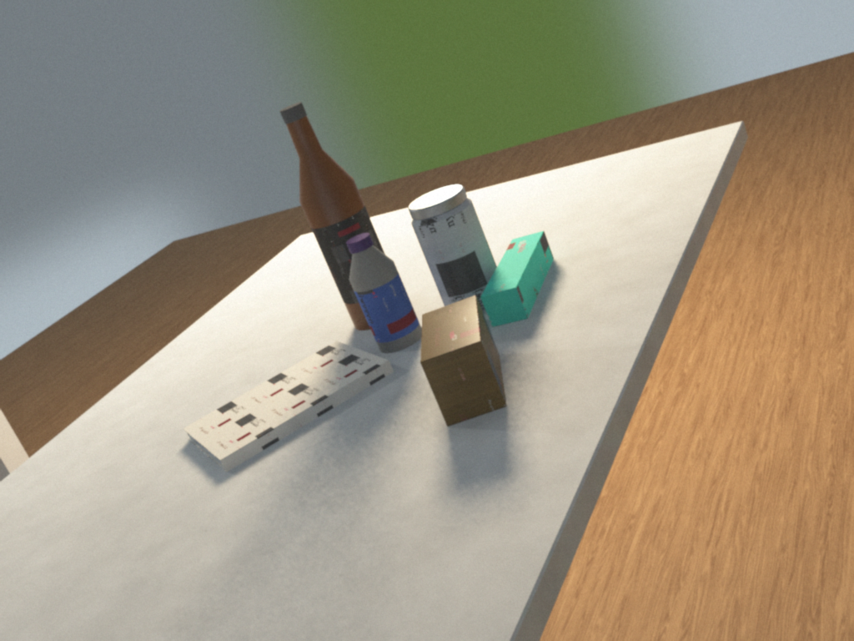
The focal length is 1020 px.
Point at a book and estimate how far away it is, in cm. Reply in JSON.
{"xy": [285, 403], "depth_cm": 117.9}
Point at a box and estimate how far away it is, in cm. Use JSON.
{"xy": [517, 280], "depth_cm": 118.6}
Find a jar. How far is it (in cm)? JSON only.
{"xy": [453, 244], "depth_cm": 122.3}
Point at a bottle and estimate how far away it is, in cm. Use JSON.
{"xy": [382, 296], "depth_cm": 121.6}
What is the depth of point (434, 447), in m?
0.97
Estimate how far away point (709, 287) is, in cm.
316.3
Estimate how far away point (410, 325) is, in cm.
123.8
